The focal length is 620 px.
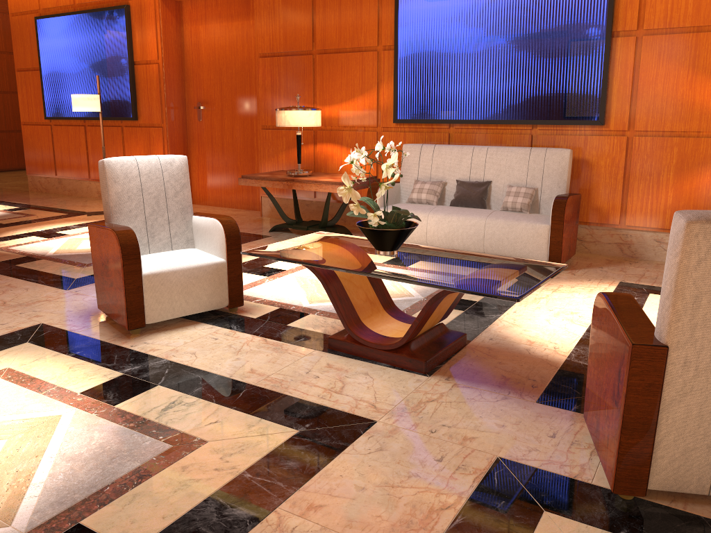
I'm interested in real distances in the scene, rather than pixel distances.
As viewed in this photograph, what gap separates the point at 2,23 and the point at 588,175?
1240 cm

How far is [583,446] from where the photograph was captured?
232 centimetres

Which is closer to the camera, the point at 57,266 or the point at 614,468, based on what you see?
the point at 614,468

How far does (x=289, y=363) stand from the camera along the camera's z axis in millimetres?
3085

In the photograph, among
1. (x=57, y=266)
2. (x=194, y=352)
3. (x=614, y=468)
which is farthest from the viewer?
(x=57, y=266)

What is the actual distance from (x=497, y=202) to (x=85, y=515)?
430cm

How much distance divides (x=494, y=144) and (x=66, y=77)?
633cm

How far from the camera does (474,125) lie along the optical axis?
5812 millimetres

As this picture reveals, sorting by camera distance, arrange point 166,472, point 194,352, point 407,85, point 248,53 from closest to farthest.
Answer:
point 166,472
point 194,352
point 407,85
point 248,53

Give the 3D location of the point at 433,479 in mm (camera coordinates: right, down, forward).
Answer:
(267, 815, 2105)

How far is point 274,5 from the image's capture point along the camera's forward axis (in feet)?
22.1

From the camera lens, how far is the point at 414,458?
7.34 feet

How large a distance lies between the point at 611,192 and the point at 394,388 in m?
3.38

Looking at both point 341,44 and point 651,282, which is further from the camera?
point 341,44

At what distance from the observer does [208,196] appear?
8.28 meters

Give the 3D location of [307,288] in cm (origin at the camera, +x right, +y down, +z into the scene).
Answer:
(-35, 33, 440)

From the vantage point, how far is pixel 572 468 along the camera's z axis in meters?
2.17

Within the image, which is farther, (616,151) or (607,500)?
(616,151)

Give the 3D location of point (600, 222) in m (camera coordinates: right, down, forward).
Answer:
(2.14, -0.17, 5.37)

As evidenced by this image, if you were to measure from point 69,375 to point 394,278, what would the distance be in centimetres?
162

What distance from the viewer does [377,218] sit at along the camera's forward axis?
2.91m

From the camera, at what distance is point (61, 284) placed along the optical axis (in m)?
4.48

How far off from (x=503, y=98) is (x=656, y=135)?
4.34 feet
